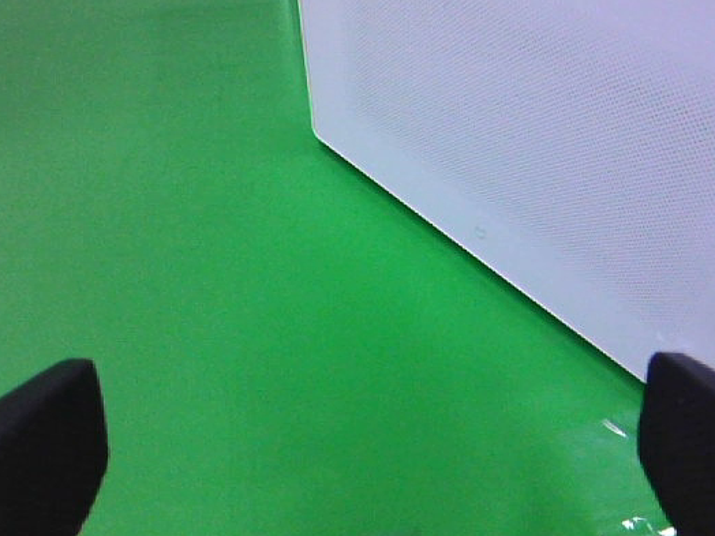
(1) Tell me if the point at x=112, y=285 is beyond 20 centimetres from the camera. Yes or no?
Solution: Yes.
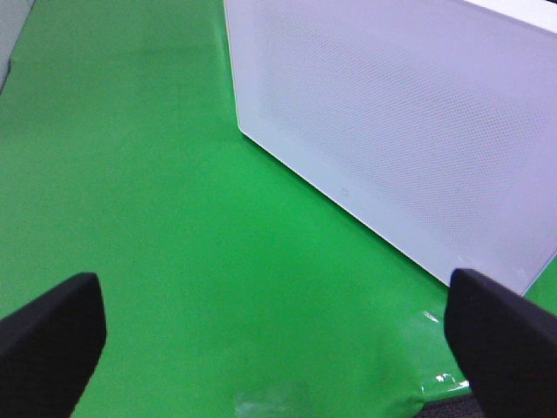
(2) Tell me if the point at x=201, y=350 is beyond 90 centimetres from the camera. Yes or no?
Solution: No.
